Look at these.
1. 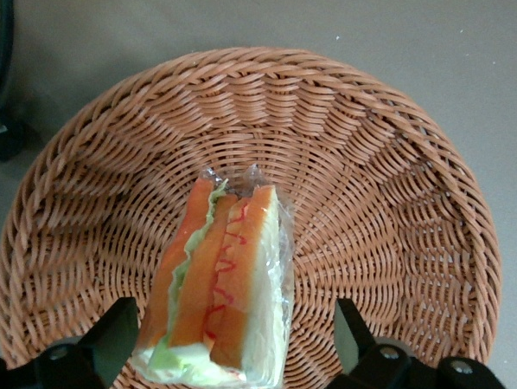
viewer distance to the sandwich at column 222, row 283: 13.4 centimetres.
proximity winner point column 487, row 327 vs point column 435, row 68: Point column 487, row 327.
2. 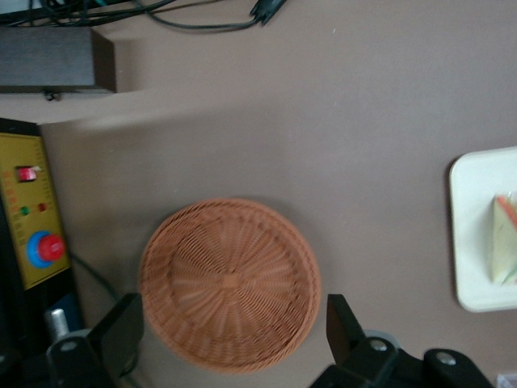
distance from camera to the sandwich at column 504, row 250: 51.4 centimetres.
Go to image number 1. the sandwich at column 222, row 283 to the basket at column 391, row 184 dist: 13.9 centimetres.
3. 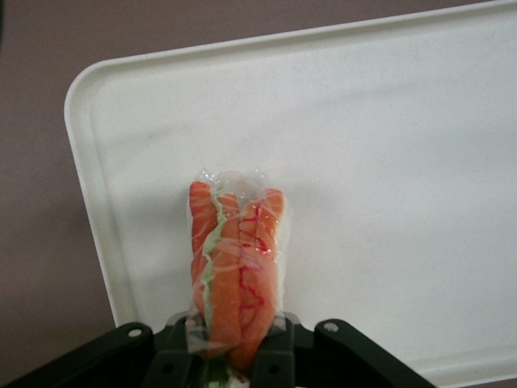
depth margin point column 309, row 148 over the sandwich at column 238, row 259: 9.4 centimetres.
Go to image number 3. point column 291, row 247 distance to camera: 22.5 centimetres.
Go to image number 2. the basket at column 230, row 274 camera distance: 53.4 centimetres.
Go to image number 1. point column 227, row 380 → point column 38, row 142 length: 20.5 centimetres.
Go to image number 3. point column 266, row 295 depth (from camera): 11.1 centimetres.
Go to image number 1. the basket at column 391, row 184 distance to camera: 21.9 centimetres.
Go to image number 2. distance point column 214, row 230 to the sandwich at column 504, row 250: 48.1 centimetres.
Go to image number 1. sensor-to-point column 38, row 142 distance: 23.1 centimetres.
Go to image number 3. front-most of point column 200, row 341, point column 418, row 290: Point column 200, row 341.
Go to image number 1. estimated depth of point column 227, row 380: 12.4 centimetres.
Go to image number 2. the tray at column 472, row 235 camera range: 51.7 centimetres.
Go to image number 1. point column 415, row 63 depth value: 23.4 centimetres.
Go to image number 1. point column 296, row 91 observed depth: 19.2 centimetres.
